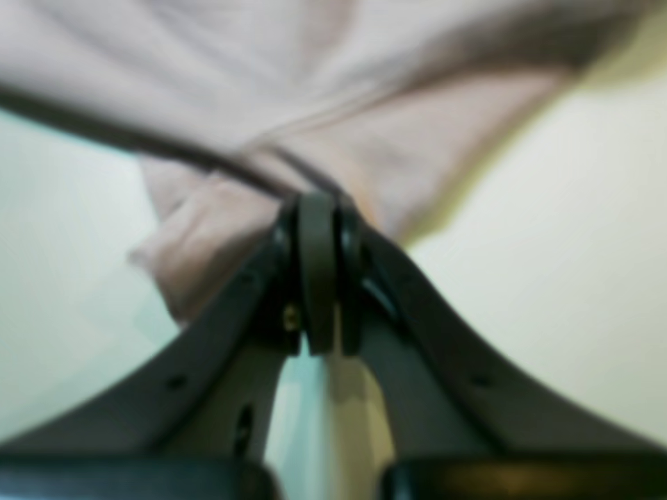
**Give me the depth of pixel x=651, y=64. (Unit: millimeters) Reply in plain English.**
I'd estimate 121 mm.

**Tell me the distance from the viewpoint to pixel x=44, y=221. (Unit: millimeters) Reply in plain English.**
It's about 130 mm away.

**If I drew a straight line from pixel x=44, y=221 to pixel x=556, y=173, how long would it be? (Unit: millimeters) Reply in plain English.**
About 170 mm apart.

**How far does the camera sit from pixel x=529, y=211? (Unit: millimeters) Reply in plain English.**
About 117 mm from the camera.

